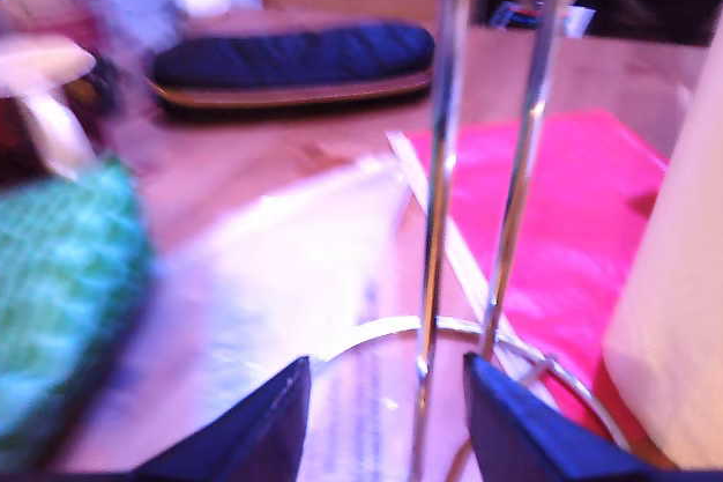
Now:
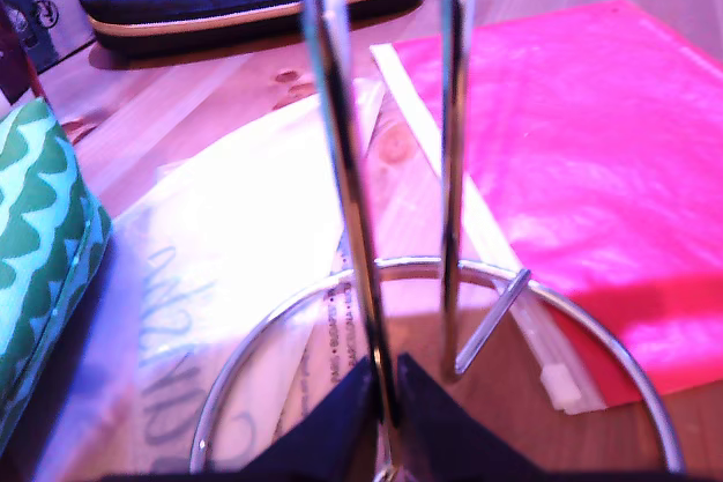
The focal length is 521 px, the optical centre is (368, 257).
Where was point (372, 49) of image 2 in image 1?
[387, 136]
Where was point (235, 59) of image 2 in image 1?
[274, 133]
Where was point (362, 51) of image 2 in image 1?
[377, 133]
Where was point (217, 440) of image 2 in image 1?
hidden
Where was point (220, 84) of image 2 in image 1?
[256, 153]
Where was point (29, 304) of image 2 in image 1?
[99, 316]
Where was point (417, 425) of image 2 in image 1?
on the gripper
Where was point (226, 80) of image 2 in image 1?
[262, 150]
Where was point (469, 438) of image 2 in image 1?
on the gripper
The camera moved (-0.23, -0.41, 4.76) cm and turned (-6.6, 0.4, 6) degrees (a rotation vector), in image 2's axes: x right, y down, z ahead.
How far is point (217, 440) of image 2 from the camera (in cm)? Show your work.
Match in image 1: hidden, so can't triangulate
Estimated depth ≈ 16.1 cm
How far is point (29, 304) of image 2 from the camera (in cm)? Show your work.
Match in image 1: (99, 316)
Lens distortion: small
Without the rotation = (99, 316) rotated by (6.6, -0.4, -6) degrees = (101, 284)
Parallax in x = 101 - 29 = 72 px
Pixels from centre = 101 - 368 = -267 px
Depth = (focal length * move right - pixels from centre * move ahead) / parallax = (521 * (-0.23) - (-267) * 4.76) / 72 = (-119.83 - (-1270.92)) / 72 = 1151.09 / 72 = 16.0 cm
